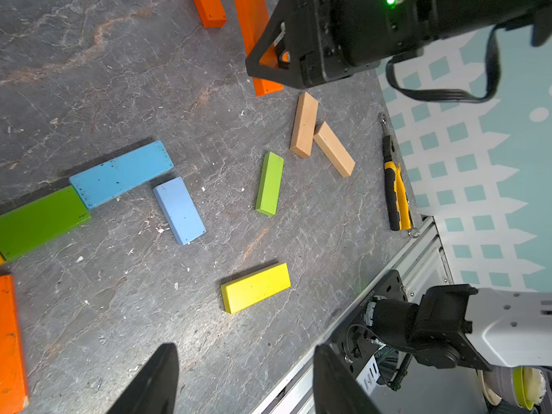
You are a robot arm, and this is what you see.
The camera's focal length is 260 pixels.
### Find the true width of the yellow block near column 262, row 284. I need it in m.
My estimate is 0.031 meters.

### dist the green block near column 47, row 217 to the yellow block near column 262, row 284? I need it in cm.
21.2 centimeters

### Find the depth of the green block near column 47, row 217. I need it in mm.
Maybe 200 millimeters.

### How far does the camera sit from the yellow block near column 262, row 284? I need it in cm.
That's 30.0 centimeters.

